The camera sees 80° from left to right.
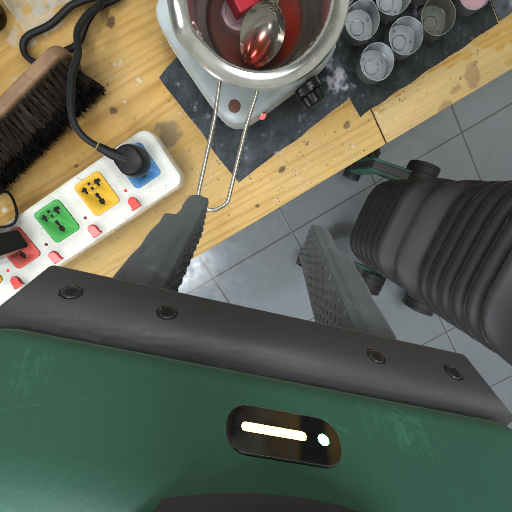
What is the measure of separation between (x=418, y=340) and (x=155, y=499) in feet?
4.813

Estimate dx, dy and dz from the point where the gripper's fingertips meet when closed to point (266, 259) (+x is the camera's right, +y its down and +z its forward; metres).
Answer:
(0.041, 0.030, 0.991)

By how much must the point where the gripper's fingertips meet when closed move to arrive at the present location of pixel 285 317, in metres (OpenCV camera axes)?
(0.007, 0.032, -0.108)

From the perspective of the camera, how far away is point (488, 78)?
1.199 ft

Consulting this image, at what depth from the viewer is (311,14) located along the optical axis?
0.274 meters

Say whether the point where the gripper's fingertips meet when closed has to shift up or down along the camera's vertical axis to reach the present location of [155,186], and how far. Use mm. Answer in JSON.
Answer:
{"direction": "up", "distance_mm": 63}

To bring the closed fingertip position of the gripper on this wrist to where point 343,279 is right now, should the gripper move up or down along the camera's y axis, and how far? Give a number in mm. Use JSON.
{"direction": "down", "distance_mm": 26}

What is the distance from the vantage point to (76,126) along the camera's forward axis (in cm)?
29.8

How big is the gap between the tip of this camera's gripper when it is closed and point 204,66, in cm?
15.4

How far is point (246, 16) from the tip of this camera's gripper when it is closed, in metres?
0.214

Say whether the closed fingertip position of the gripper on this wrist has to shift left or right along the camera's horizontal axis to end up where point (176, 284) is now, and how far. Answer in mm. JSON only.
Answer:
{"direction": "left", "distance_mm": 32}

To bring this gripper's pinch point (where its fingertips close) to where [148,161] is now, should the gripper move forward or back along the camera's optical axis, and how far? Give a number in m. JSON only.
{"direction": "forward", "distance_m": 0.146}

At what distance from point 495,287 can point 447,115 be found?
0.911 m

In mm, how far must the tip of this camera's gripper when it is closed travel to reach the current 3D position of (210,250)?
988

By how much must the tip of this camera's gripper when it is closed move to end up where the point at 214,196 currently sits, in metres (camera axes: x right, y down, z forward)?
(-0.052, -0.058, 0.197)

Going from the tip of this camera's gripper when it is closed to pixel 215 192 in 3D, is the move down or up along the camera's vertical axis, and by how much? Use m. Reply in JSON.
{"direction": "up", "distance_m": 0.063}

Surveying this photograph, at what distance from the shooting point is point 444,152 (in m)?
1.117

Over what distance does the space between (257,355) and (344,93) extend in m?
0.379

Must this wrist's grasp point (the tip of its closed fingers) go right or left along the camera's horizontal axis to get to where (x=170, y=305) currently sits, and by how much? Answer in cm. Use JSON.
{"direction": "left", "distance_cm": 2.0}

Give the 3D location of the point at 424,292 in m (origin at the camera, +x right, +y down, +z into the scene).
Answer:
(0.332, 0.072, 0.599)
